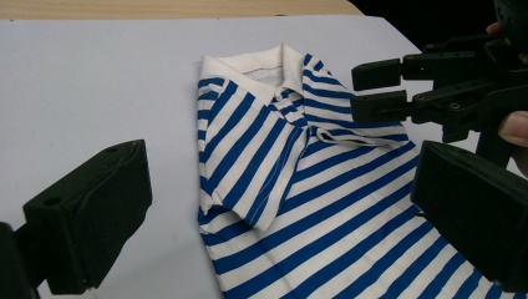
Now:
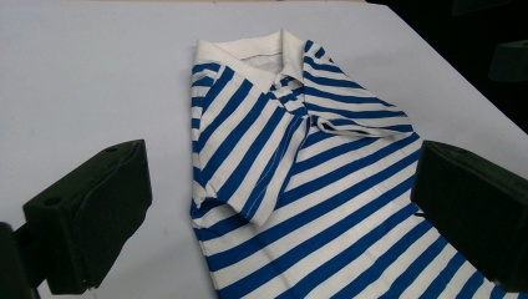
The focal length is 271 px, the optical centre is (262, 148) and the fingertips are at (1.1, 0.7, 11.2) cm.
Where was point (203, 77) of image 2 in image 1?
[208, 90]
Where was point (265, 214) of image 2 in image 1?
[268, 221]
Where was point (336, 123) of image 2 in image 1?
[335, 133]
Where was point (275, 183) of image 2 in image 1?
[277, 191]
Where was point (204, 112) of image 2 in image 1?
[210, 124]
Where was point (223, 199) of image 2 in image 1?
[228, 207]
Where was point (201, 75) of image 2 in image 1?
[206, 89]
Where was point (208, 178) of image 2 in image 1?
[214, 187]
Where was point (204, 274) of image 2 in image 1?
[211, 277]
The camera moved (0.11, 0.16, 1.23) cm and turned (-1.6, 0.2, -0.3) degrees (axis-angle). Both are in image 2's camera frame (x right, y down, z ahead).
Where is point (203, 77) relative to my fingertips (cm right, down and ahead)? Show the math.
Match in image 1: (208, 90)
Lens distortion: small
Corrected for the turn = (208, 90) rotated by (1.6, -0.2, 0.3) degrees = (207, 82)
Shift in y = 82 - 77 = 5 px, too small to triangulate
Estimated depth: about 21.8 cm
Right of the camera = (x - centre x) * depth / focal length = (203 - 262) * 21.8 / 271 = -4.7 cm
Down from the camera = (y - centre y) * depth / focal length = (77 - 148) * 21.8 / 271 = -5.7 cm
Offset = (right, down, depth) - fingertips = (-4.7, -5.7, 21.8) - (1.1, 0.7, 11.2) = (-5.8, -6.4, 10.6) cm
Is that point where the fingertips would close? no
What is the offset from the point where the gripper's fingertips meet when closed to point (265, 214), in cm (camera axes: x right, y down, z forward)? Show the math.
Match in image 1: (268, 221)
Lens distortion: small
Corrected for the turn = (268, 221) rotated by (1.6, -0.2, 0.3) degrees = (267, 213)
Shift in x = 267 - 265 = 2 px, too small to triangulate
Estimated depth: about 17.4 cm
Right of the camera = (x - centre x) * depth / focal length = (265 - 262) * 17.4 / 271 = 0.2 cm
Down from the camera = (y - centre y) * depth / focal length = (214 - 148) * 17.4 / 271 = 4.2 cm
Offset = (right, down, depth) - fingertips = (0.2, 4.2, 17.4) - (1.1, 0.7, 11.2) = (-0.9, 3.5, 6.2) cm
Is that point where the fingertips would close? no
